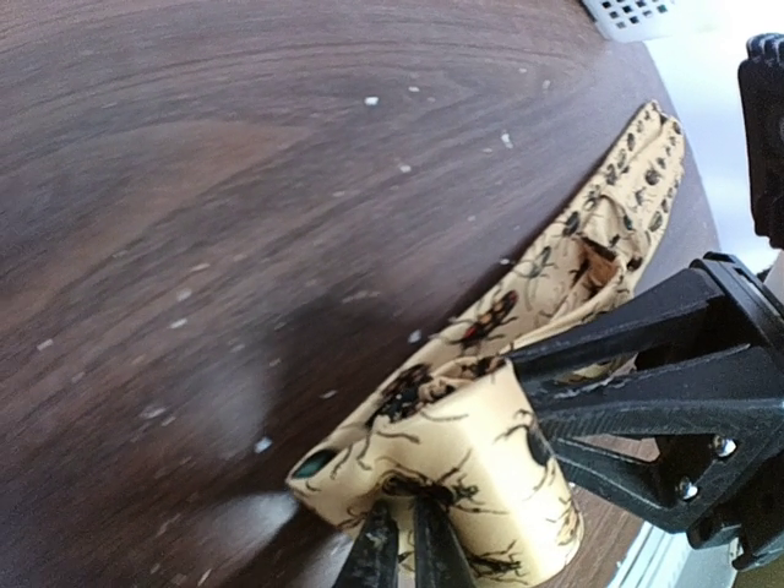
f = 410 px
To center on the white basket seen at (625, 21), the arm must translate right.
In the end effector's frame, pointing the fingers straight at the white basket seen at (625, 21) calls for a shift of 17.3 cm right and 19.1 cm up.
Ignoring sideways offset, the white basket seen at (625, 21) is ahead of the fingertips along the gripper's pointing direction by 25.6 cm.
